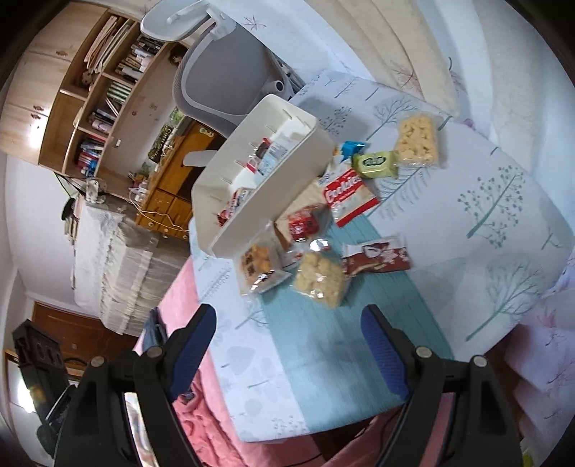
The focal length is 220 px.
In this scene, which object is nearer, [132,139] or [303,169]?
[303,169]

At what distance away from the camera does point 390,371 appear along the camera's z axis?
0.07 meters

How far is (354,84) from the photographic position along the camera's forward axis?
0.37 meters

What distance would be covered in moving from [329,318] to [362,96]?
1.344 ft

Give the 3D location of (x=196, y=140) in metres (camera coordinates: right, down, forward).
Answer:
(-0.521, -0.604, 1.064)

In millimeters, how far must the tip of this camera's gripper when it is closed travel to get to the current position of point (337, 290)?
149

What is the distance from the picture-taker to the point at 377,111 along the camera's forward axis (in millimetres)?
315

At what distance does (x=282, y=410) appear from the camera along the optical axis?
0.929 feet

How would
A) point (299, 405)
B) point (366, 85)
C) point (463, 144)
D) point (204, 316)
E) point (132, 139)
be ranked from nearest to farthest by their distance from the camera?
1. point (204, 316)
2. point (463, 144)
3. point (299, 405)
4. point (366, 85)
5. point (132, 139)

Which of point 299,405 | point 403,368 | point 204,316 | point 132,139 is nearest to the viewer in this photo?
point 403,368

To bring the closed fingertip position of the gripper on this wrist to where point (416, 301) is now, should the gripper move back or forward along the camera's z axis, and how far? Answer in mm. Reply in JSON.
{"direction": "forward", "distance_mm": 89}

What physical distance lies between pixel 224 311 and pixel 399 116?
1.640ft

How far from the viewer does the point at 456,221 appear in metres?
0.20

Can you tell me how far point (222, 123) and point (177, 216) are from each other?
39.19 inches

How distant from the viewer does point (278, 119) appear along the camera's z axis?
46.4 cm

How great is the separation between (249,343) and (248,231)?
0.20 m

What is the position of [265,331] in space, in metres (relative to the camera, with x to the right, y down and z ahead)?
(-0.038, 0.141, 0.352)

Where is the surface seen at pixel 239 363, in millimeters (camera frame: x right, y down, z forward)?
(-92, 221, 371)

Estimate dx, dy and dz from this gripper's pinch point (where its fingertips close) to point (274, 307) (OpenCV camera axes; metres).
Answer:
(-0.024, 0.063, 0.225)

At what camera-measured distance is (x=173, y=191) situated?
1.23 m

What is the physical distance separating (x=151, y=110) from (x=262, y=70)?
44.54 inches

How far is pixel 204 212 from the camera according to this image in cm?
48.9

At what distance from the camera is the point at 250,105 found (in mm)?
620

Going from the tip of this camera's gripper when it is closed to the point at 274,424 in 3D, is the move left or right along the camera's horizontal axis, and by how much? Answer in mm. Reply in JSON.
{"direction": "left", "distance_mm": 24}

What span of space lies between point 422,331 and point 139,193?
1706 millimetres

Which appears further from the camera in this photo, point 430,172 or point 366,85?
point 366,85
